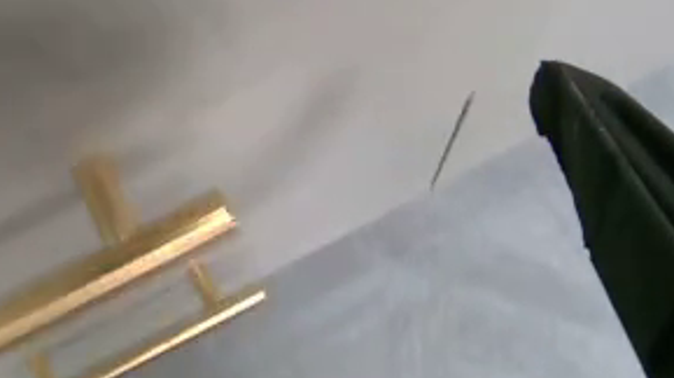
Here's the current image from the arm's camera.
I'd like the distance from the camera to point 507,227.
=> about 66.9 cm
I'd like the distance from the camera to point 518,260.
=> about 66.4 cm
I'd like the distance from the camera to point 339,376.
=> about 64.3 cm
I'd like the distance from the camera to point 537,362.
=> about 64.6 cm
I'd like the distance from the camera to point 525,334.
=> about 65.1 cm
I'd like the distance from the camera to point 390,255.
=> about 66.4 cm
